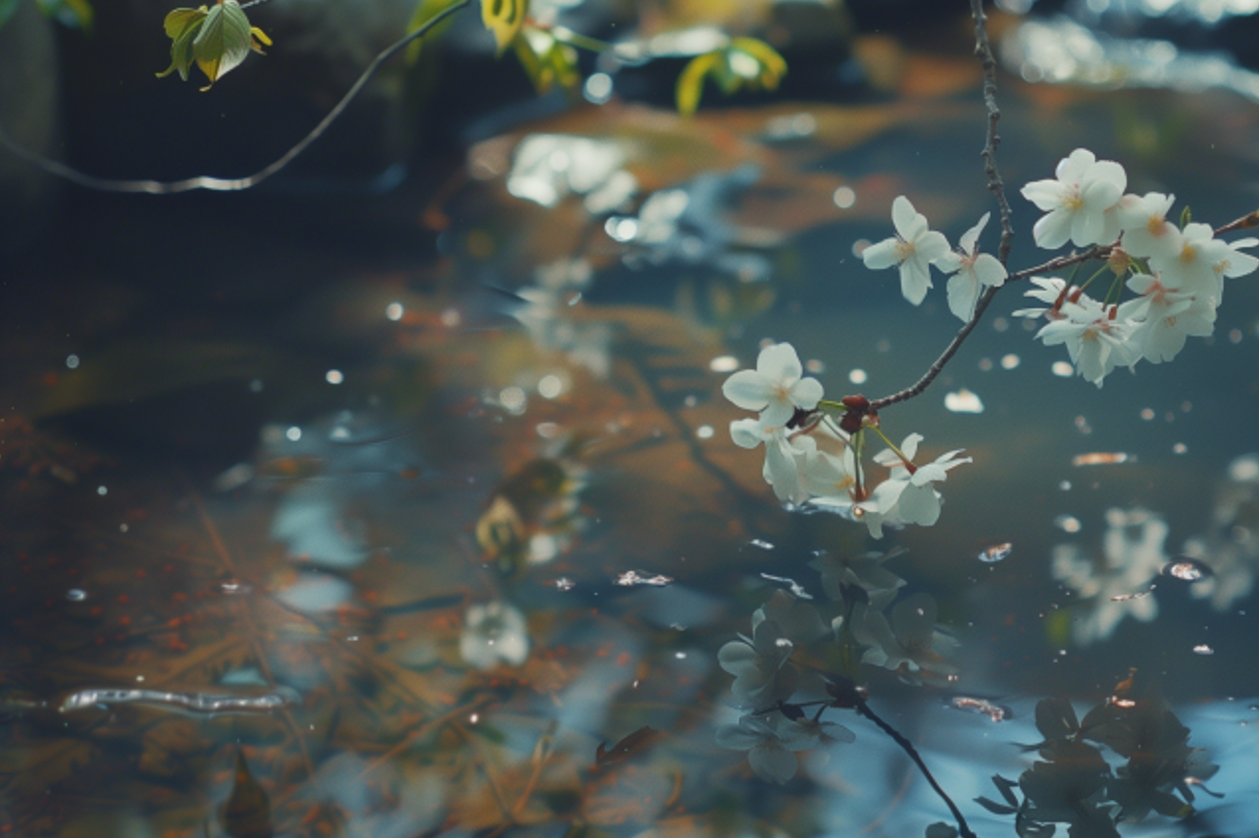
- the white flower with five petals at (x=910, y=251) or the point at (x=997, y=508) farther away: point at (x=997, y=508)
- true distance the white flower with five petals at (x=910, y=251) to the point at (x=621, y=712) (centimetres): 20.9
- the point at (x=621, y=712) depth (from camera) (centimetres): 54.2
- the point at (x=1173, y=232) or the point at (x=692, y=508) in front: point at (x=1173, y=232)
